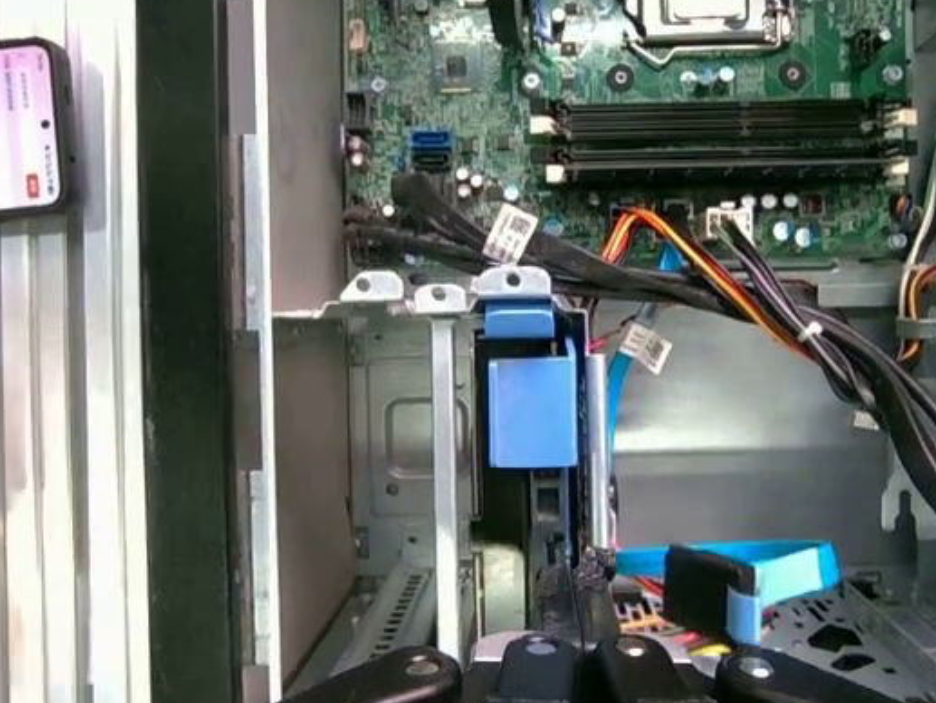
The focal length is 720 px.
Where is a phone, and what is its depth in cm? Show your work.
Pixel: (6, 125)
Edge pixels: (12, 40), (12, 216)
Apparent span = 216 − 40 = 176 px
True span ≈ 7.9 cm
Depth = focal length × true span / apparent span = 720 × 7.9 / 176 = 32.3 cm
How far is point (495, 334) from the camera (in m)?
0.171
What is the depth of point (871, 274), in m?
0.317
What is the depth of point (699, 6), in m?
0.306
